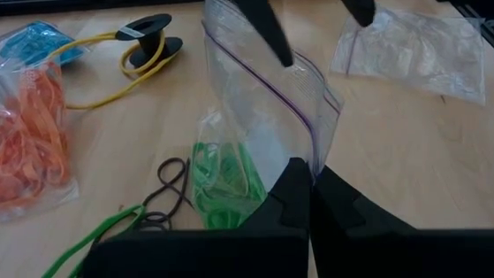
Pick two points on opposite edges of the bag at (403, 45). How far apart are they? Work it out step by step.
True span ≈ 16.3 cm
Edge pixels: (342, 32), (482, 62)
Apparent span = √((482 − 342)² + (62 − 32)²) = 143 px
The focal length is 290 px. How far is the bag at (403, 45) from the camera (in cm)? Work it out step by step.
Distance from the camera = focal length × true span / apparent span = 290 × 16.3 / 143 = 33.1 cm
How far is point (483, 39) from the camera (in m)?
0.347
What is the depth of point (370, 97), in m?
0.291
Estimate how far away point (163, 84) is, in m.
0.323
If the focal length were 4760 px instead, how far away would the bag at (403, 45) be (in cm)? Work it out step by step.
Distance from the camera = focal length × true span / apparent span = 4760 × 16.3 / 143 = 542.6 cm
